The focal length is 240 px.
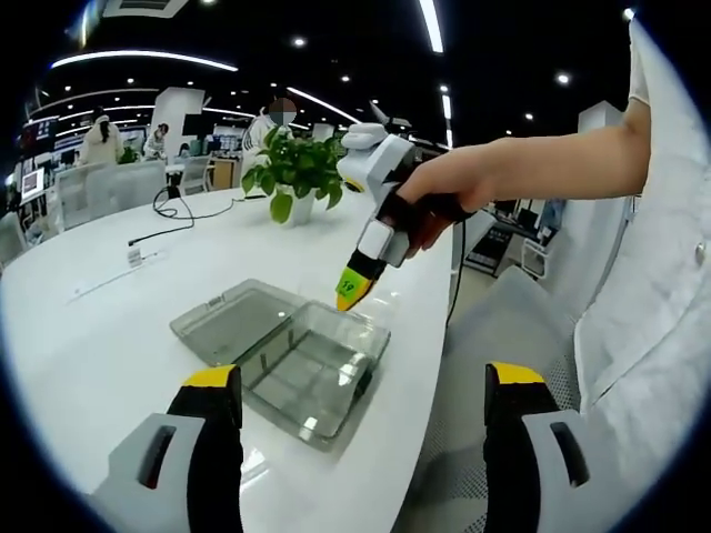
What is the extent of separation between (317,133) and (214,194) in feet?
16.306

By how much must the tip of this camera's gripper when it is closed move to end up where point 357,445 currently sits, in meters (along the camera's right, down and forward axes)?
(-0.007, 0.117, 0.063)

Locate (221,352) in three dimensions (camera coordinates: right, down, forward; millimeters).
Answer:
(-152, 95, 211)

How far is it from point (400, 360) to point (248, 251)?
41.2cm

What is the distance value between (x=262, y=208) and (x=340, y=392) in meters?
0.824

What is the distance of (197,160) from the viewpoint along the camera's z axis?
216.0cm

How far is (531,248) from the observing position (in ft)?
6.351

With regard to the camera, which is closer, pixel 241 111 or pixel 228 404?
pixel 228 404

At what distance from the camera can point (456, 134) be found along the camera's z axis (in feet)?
15.300

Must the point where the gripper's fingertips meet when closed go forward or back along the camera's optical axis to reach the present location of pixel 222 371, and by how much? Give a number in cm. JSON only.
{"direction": "back", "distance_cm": 3.0}

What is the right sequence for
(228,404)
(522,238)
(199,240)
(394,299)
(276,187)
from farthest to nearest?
(522,238), (276,187), (199,240), (394,299), (228,404)

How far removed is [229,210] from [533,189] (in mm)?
906

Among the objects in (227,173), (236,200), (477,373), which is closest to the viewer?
(477,373)

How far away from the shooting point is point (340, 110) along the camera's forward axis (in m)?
4.714

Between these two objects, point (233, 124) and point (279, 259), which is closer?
point (279, 259)

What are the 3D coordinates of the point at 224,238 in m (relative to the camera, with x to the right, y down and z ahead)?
(-0.360, -0.073, 0.545)

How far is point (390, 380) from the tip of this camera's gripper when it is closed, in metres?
0.176

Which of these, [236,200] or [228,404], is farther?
[236,200]

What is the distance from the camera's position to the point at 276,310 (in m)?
0.306

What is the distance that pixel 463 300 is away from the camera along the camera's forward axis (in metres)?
2.014

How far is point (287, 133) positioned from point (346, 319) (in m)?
0.653

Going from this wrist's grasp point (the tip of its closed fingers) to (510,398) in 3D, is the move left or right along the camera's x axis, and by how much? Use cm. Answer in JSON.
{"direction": "right", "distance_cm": 5.6}

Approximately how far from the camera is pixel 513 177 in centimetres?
17.9

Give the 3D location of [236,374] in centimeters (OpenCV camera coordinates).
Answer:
(-5.8, 5.1, 8.9)

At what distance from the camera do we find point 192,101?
3.116 m

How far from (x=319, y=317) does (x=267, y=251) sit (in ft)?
0.957

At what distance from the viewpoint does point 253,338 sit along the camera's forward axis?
0.246m
